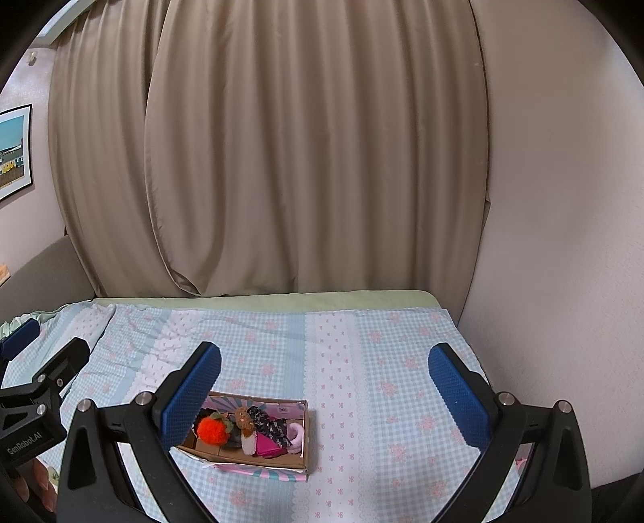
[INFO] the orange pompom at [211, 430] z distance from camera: 42.5 centimetres
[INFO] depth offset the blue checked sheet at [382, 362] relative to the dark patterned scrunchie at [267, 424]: 24.2 centimetres
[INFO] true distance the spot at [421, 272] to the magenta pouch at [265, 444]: 93.9 centimetres
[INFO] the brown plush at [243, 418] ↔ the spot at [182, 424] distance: 52.3 centimetres
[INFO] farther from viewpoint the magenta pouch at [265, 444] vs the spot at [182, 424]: the magenta pouch at [265, 444]
